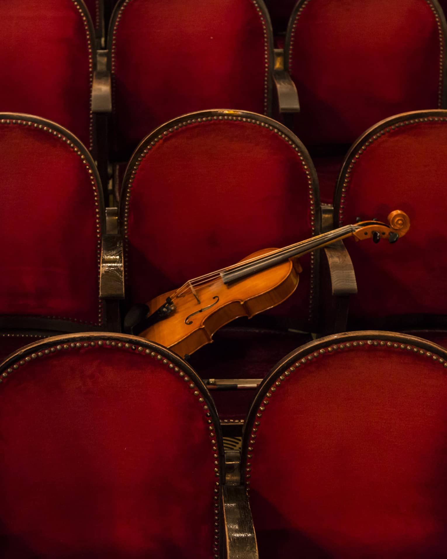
the point at x=153, y=265 depth (from camera)	7.0 ft.
depth reading for the seat cushion at x=243, y=362	6.9 ft.
the violin string at x=260, y=259 depth estimate	6.7 ft.
true distance the theater seat at x=222, y=224 to the seat cushion at x=243, y=362	0.9 ft.
the theater seat at x=222, y=224 z-depth	7.0 ft.
the point at x=141, y=39 compared to the point at x=24, y=414, nearer	The point at x=24, y=414.
depth at the point at x=90, y=106	8.3 ft.
